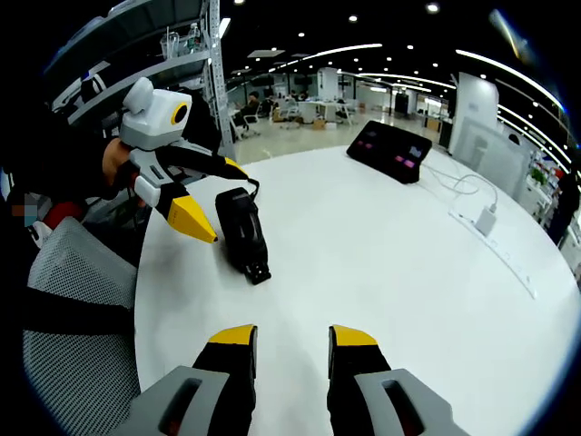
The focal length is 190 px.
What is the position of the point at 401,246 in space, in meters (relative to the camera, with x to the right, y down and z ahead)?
(0.156, 0.021, 0.242)

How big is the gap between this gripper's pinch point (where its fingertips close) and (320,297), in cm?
8.0

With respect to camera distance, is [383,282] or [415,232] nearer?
[383,282]

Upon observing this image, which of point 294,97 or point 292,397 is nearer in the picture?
point 292,397

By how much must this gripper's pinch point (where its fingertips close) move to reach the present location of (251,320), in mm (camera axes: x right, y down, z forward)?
(-47, 32, 61)

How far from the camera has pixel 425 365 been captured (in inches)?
4.77

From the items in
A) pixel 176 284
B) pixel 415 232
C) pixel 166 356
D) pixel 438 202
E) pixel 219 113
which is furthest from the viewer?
pixel 219 113

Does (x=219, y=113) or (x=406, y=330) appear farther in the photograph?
(x=219, y=113)

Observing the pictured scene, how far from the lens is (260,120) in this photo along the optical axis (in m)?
4.477

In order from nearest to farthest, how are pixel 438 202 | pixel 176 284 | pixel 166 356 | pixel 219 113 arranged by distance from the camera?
1. pixel 166 356
2. pixel 176 284
3. pixel 438 202
4. pixel 219 113

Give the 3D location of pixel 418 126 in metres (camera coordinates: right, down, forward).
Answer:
(3.350, -2.773, 3.697)

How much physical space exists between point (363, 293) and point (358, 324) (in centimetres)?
3.8

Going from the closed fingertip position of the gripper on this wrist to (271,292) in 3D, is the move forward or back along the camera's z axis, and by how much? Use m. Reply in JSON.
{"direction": "forward", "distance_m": 0.086}

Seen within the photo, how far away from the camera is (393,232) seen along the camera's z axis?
0.264m

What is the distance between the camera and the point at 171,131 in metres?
0.147

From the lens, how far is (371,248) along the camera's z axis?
0.246 m

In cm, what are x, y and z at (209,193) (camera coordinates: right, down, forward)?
(-19.6, -9.0, 42.1)

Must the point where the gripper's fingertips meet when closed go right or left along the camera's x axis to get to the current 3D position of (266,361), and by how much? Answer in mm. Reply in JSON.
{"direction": "left", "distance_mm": 28}

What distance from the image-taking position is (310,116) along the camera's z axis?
374.3 cm

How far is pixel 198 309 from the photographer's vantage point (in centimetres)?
19.7

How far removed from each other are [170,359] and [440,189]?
599 mm

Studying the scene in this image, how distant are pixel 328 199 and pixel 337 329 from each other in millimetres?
273

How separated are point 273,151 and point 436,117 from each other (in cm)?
454.9

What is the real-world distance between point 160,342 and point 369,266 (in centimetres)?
27.4

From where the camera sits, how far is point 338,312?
184 millimetres

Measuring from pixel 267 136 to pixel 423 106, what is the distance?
179.02 inches

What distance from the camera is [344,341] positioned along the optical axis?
0.271 ft
